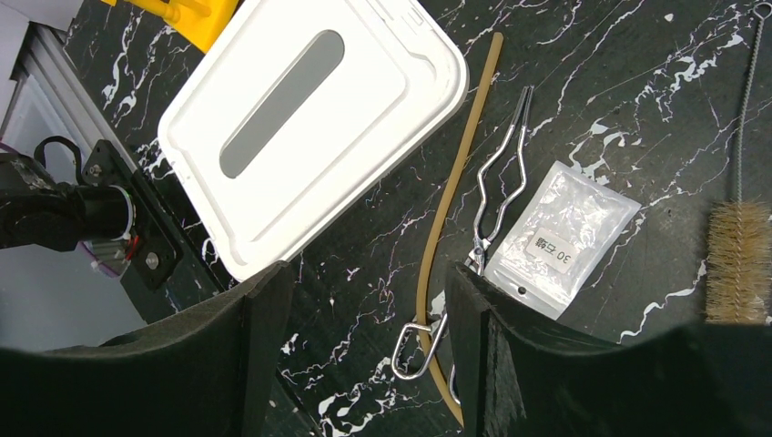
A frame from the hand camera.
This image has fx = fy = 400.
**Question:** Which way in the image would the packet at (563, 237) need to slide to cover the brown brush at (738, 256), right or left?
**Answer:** right

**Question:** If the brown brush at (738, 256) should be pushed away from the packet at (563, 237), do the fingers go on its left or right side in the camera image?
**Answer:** left

